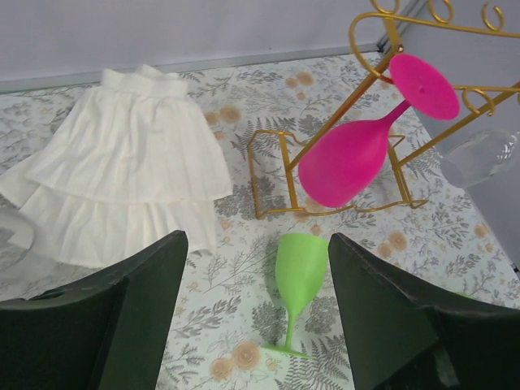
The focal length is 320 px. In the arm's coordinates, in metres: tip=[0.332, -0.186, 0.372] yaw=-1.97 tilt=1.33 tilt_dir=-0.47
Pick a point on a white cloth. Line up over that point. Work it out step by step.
White cloth: pixel (130, 171)
Going straight down, the gripper lands at: (186, 312)
Gap right in the image ≈ -0.106 m
Gap up in the image ≈ 0.192 m
Image right, in the arm's axes = (cos(yaw), sin(yaw)) = (cos(-1.97), sin(-1.97)) = (-0.389, -0.921)
Image up, in the arm's axes = (-sin(yaw), cos(yaw)) = (0.921, -0.389)
Move = gap right · image right + gap up · image up = -0.106 · (-0.389, -0.921) + 0.192 · (0.921, -0.389) = (0.218, 0.023) m
New position = tip + move = (0.332, -0.186) + (0.218, 0.023) = (0.550, -0.163) m
Distance to move = √(0.218² + 0.023²) = 0.219 m
Lined up to begin with (within 0.02 m)? 0.219 ≥ 0.02, so no
